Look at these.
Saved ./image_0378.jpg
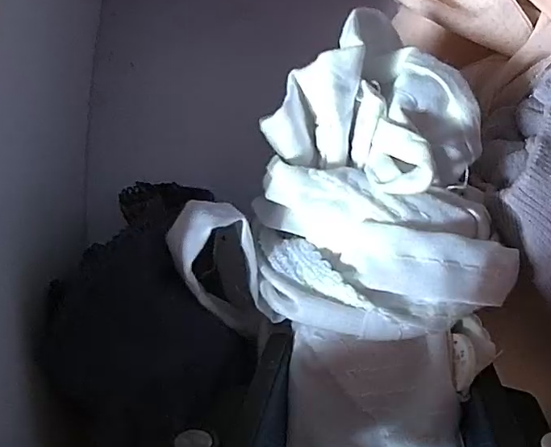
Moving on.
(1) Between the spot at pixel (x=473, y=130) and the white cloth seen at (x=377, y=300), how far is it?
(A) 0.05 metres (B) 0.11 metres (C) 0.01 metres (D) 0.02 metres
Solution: (A) 0.05 metres
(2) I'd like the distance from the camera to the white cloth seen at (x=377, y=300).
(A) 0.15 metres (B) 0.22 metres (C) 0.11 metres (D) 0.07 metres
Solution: (C) 0.11 metres
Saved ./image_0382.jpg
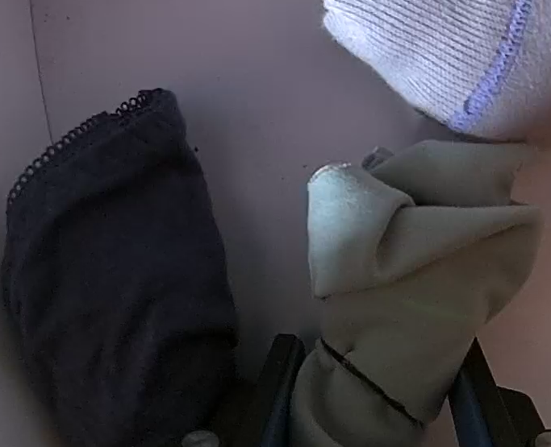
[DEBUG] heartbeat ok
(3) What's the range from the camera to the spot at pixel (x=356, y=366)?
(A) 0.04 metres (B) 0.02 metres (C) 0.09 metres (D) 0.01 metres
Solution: (C) 0.09 metres
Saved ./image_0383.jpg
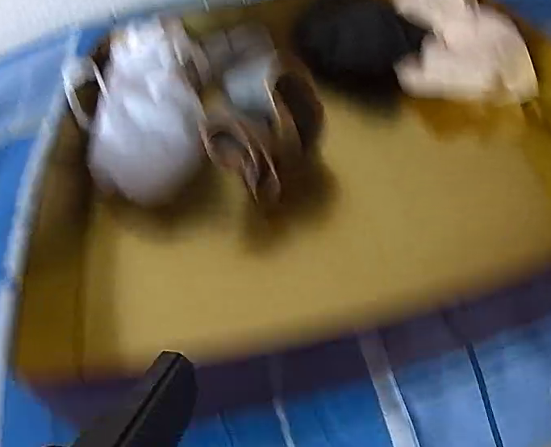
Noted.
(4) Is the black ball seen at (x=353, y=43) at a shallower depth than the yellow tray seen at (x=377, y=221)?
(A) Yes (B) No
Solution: (B) No
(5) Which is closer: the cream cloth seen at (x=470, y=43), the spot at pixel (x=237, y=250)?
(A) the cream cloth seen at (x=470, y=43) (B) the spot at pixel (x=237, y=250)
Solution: (B) the spot at pixel (x=237, y=250)
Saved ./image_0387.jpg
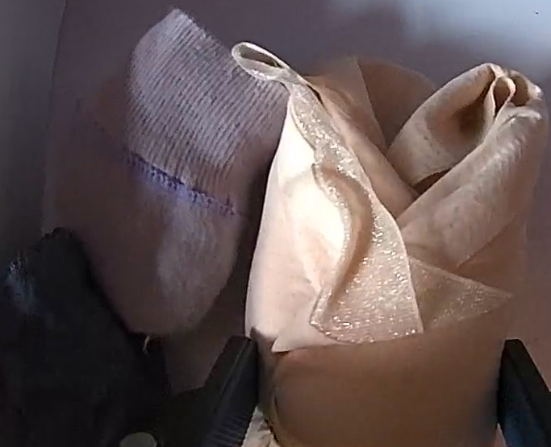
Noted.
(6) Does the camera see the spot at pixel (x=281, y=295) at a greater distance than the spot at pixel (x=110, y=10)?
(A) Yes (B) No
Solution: (B) No
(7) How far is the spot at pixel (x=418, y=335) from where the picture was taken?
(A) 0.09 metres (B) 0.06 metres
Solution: (A) 0.09 metres
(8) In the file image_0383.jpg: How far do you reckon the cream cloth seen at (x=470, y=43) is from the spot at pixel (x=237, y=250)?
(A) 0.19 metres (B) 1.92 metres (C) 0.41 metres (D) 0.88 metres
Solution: (A) 0.19 metres
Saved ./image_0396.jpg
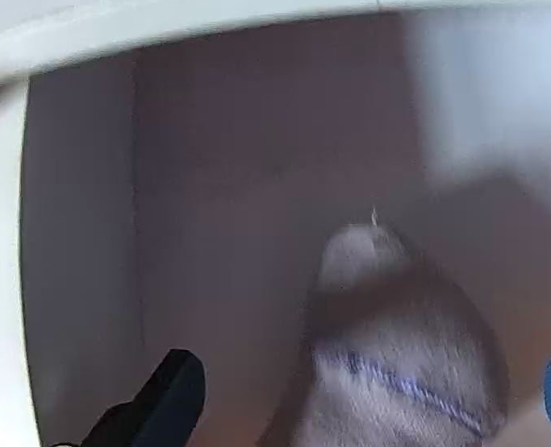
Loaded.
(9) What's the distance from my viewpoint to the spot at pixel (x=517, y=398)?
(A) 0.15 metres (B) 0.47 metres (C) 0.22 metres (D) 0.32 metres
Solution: (A) 0.15 metres
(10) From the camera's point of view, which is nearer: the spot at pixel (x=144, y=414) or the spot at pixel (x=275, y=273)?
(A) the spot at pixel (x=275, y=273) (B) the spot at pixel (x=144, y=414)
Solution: (B) the spot at pixel (x=144, y=414)
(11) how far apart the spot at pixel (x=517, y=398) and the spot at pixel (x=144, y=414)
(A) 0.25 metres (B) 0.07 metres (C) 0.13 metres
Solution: (C) 0.13 metres
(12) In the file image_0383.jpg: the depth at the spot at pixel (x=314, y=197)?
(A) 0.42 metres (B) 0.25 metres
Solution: (B) 0.25 metres
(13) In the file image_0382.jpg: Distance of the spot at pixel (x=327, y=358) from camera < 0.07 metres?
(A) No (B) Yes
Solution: (A) No
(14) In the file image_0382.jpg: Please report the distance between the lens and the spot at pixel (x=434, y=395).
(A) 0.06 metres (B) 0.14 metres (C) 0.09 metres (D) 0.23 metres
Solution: (C) 0.09 metres
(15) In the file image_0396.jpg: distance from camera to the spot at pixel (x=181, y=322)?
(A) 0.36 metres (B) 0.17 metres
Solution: (B) 0.17 metres
